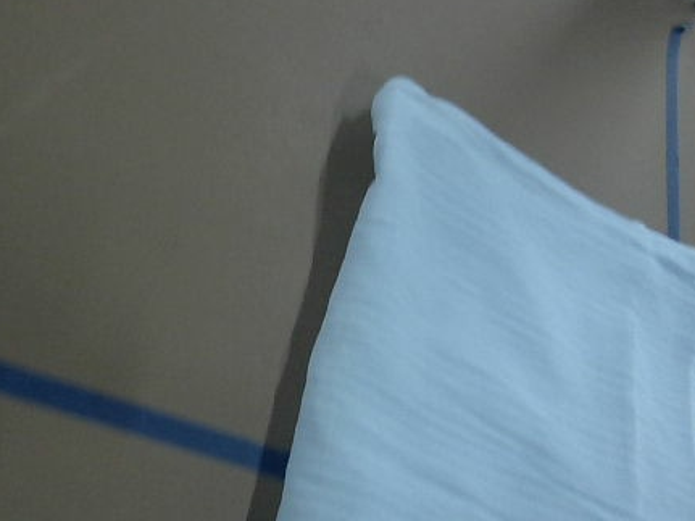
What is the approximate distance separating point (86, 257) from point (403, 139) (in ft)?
0.47

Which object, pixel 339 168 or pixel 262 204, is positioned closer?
pixel 262 204

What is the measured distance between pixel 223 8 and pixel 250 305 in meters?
0.12

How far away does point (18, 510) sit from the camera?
0.680 ft

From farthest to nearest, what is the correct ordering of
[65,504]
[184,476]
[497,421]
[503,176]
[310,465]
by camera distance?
[503,176] → [497,421] → [310,465] → [184,476] → [65,504]

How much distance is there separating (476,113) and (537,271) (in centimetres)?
7.7

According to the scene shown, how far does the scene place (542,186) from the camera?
1.173ft

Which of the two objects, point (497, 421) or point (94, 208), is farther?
point (497, 421)

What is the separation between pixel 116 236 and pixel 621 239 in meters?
0.25

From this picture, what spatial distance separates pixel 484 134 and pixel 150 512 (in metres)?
0.21

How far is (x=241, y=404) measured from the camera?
25.2cm

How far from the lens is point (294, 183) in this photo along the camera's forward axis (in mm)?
283

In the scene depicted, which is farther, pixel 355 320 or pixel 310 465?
pixel 355 320

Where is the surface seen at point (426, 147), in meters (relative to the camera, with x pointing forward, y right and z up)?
(0.324, 0.034, 0.048)

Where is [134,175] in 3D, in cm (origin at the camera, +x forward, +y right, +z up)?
(24.9, -7.2, 2.9)

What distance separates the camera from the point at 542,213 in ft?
1.16

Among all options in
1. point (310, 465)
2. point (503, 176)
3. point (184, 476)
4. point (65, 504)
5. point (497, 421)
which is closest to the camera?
point (65, 504)

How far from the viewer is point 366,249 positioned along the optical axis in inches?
11.57

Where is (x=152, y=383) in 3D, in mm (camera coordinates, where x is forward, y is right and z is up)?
(236, -62, -39)

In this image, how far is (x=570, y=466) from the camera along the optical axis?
32.7 cm

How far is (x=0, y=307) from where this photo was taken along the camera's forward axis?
0.709 feet

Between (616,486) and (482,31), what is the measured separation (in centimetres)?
21.7

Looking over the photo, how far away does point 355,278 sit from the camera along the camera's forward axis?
287 mm
